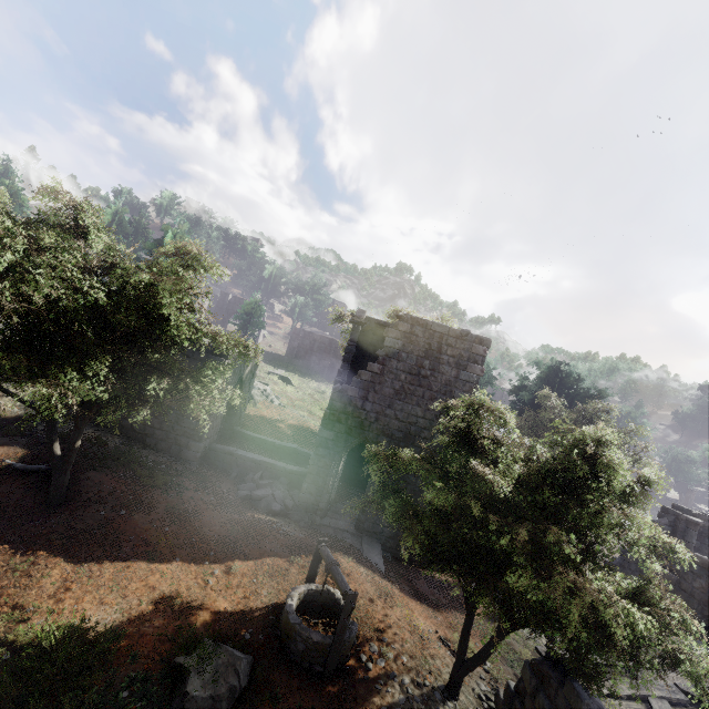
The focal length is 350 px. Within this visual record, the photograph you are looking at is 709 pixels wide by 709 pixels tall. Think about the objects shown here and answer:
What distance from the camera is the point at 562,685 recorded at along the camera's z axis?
293 inches

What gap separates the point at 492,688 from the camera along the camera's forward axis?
10.1 meters

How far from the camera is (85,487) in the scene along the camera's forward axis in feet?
36.3

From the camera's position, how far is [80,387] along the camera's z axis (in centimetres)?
777

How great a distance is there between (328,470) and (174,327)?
9.22 metres

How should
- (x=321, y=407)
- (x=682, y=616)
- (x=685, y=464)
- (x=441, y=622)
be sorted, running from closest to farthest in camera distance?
1. (x=682, y=616)
2. (x=441, y=622)
3. (x=321, y=407)
4. (x=685, y=464)

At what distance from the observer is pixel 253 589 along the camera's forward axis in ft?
32.7

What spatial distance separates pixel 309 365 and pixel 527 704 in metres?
44.1

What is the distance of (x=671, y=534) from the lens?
19.6 metres

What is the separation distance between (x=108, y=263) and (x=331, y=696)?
1164 cm

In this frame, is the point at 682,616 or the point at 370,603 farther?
the point at 370,603

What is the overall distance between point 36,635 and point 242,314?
33006mm

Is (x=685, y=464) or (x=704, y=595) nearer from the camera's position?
(x=704, y=595)

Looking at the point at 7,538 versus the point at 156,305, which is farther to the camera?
the point at 7,538

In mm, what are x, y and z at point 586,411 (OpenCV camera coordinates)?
(15620, 3840, 23859)

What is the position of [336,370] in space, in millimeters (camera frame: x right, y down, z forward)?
(-2610, 2294, 50625)

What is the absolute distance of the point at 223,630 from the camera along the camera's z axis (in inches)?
334

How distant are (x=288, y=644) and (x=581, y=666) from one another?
6.34 meters

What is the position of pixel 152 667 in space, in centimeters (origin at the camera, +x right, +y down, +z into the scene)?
(-407, 630, 713)

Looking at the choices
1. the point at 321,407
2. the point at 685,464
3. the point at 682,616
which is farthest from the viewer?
the point at 685,464

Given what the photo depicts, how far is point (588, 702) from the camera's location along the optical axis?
6660 millimetres

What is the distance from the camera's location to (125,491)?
11586 mm

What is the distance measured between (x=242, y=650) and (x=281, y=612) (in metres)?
1.48
